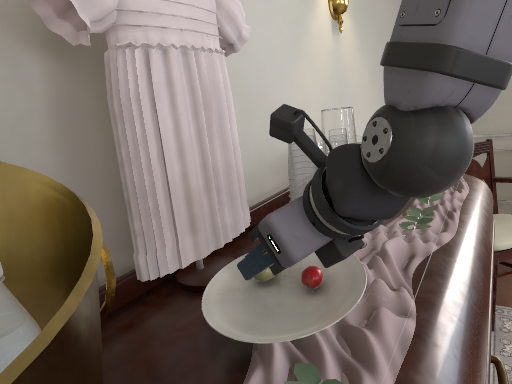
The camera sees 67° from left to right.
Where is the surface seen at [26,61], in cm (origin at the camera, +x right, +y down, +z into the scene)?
(-30.2, -17.2, 50.8)

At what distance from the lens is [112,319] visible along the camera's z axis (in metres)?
0.545

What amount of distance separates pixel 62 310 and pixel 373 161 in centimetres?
20.3

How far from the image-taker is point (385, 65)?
0.255 m

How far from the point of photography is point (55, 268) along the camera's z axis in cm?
33.0

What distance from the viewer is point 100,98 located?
604mm

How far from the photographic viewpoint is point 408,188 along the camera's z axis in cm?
24.9

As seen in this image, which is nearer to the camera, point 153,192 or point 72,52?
point 153,192

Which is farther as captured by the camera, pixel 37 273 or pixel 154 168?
pixel 154 168

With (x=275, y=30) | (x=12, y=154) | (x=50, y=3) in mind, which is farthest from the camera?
(x=275, y=30)

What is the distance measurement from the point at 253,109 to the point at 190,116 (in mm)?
438

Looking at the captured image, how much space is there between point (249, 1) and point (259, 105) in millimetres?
252

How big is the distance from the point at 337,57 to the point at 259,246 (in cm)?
125.3

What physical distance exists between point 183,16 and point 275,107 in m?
0.558

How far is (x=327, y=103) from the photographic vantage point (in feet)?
4.600

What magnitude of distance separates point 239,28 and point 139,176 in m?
0.328

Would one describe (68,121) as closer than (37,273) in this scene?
No

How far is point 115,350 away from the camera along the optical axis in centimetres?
47.1

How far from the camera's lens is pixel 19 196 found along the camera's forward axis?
1.076ft

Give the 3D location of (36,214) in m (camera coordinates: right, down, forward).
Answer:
(-0.186, 0.019, 0.328)

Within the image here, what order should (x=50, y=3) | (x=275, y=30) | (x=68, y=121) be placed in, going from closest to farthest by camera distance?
1. (x=50, y=3)
2. (x=68, y=121)
3. (x=275, y=30)

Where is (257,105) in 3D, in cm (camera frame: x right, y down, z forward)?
(0.4, -22.3, 99.6)

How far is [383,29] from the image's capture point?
6.731ft
